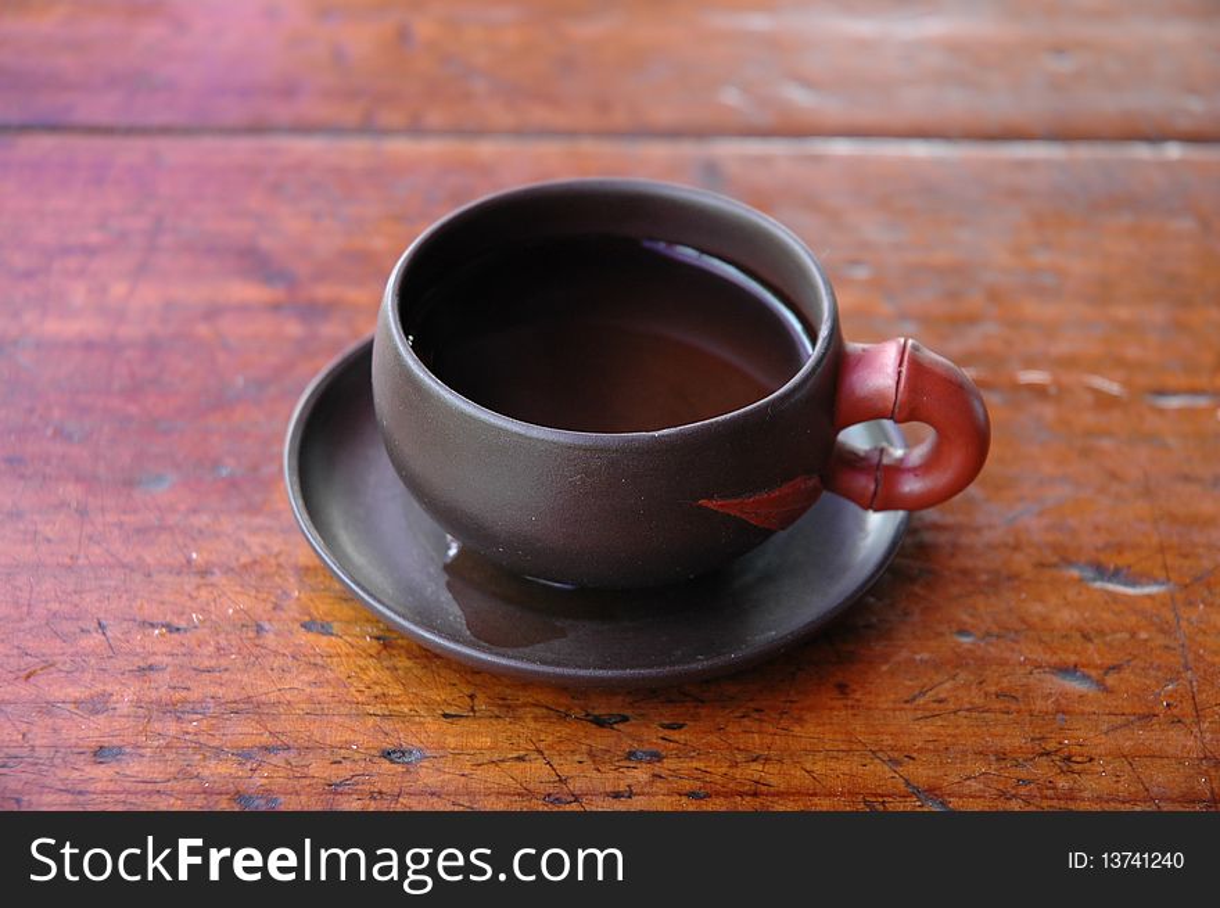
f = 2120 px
Operator: Tell me how long the teacup is, end to end. No need to be exact. Say it as you would aloud.
Robot: Four inches
Operator: Set the gripper width for the red cup handle seen at (907,401): how wide is it? No need to be exact. Say it as you would aloud.
Robot: One inch
Operator: Looking at the picture, what's the actual width of the teacup? No need to be exact. Say it as you would aloud.
Robot: Three inches
Operator: depth from camera for the red cup handle seen at (907,401)
No need to be exact. Say it as you would aloud.
Robot: Fourteen inches
Operator: Measure the red cup handle seen at (907,401) to the saucer seen at (539,610), straight line. No need to be exact. Say it as you would aloud.
Robot: Three inches
